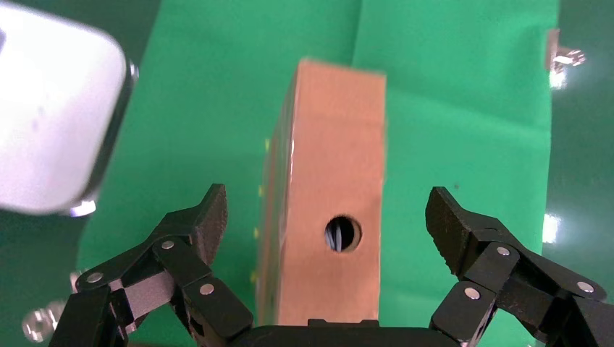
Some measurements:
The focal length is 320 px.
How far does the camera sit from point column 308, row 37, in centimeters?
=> Maybe 43.3 cm.
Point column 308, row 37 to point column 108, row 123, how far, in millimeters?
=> That's roughly 278 mm.
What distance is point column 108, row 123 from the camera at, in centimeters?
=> I'd say 37.9 cm.
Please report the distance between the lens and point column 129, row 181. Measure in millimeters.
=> The camera is 374 mm from point column 129, row 181.
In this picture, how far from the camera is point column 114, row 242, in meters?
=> I'd estimate 0.360 m.
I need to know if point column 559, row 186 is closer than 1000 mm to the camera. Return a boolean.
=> true
